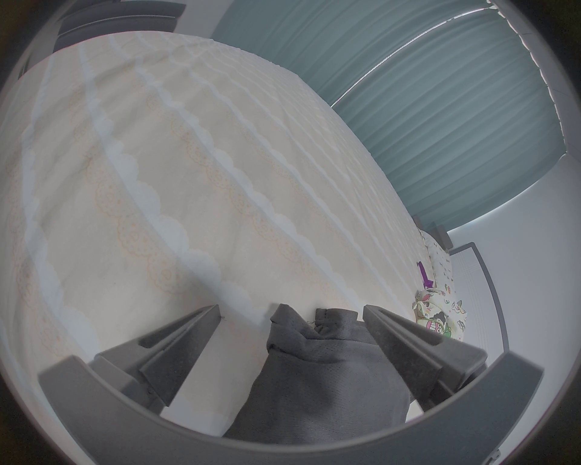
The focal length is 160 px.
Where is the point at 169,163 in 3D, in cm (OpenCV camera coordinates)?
(-8.9, -5.1, 9.3)

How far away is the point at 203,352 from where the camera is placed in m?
0.07

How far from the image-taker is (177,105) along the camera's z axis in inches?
4.39

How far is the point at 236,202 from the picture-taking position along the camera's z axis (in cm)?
12.1

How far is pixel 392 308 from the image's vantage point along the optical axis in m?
0.23

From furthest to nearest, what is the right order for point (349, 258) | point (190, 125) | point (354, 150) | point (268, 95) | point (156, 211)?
point (354, 150), point (268, 95), point (349, 258), point (190, 125), point (156, 211)

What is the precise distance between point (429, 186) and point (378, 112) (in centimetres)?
80.5

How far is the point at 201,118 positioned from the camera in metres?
0.13

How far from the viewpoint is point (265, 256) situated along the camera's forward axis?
118mm

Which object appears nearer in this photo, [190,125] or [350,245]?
[190,125]

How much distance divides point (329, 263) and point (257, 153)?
0.14 meters

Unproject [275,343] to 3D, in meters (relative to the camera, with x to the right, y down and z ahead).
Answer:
(-0.009, 0.070, 0.086)

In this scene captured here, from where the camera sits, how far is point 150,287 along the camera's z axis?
6.3cm

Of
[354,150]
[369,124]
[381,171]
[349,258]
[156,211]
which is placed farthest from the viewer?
[369,124]

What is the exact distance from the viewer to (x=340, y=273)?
0.554 ft

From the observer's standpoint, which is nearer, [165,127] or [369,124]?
[165,127]

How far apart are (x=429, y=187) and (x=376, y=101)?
2.949ft

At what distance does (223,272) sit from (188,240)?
3.0cm

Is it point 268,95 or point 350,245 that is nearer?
point 350,245

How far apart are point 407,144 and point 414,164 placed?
0.18 meters

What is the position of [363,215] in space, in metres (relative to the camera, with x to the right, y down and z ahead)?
(0.146, -0.035, 0.289)

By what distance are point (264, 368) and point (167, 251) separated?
9.6cm

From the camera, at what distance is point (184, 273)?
78 millimetres
